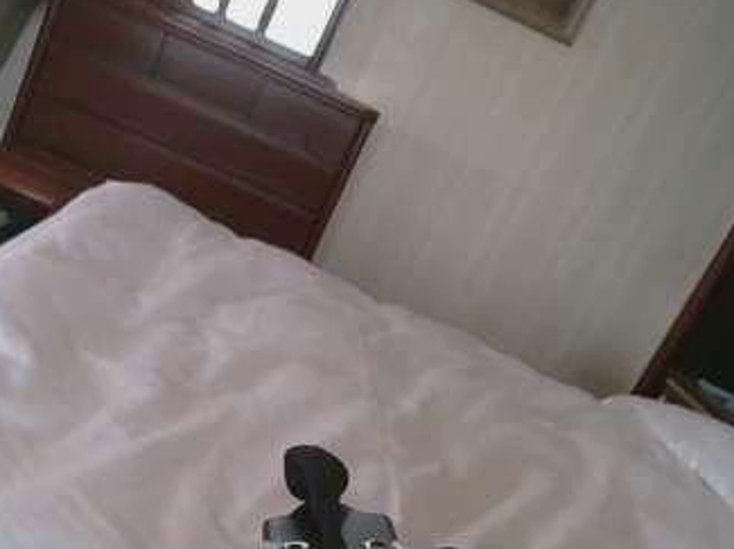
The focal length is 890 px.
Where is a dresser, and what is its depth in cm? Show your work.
Position in the image: (141, 93)
Edge pixels: (33, 56), (349, 172)
Apparent span = √((349 − 33)² + (172 − 56)²) = 337 px
Actual span ≈ 114.2 cm
Depth = focal length × actual span / apparent span = 890 × 114.2 / 337 = 301.6 cm
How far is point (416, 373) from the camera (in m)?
1.305
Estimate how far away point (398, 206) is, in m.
3.616
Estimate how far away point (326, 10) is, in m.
3.351
